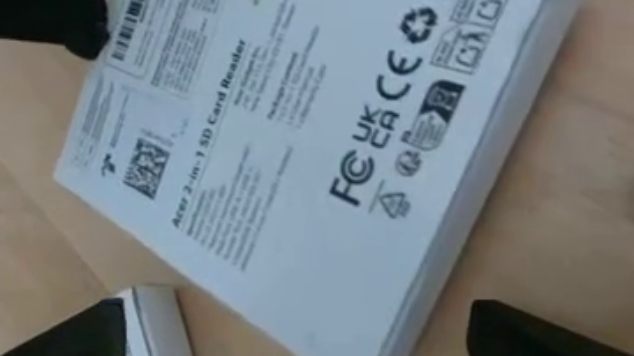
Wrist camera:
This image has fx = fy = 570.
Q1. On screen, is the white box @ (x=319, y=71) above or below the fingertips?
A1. Above.

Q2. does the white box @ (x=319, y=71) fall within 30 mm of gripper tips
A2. No.

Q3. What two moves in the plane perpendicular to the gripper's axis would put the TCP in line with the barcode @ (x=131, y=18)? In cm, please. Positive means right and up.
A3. (-4.1, 5.4)

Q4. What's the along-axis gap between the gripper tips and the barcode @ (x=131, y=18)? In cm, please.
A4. 7.0

